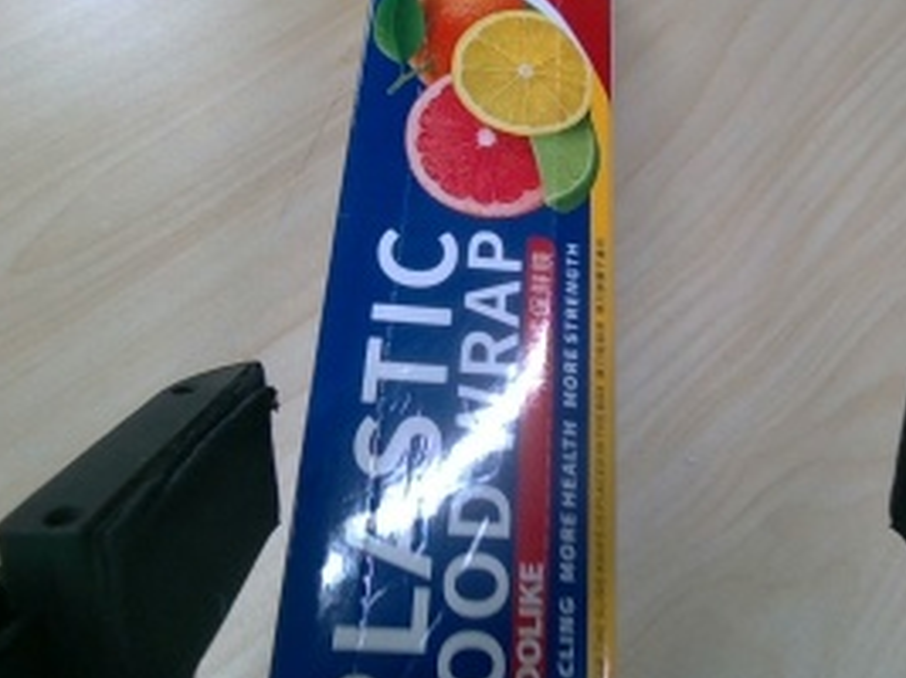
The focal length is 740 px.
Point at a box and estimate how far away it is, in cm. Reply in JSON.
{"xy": [446, 615], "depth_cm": 10.7}
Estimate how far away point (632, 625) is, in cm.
16.4
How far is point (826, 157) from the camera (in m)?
0.22
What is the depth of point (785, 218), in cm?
21.0
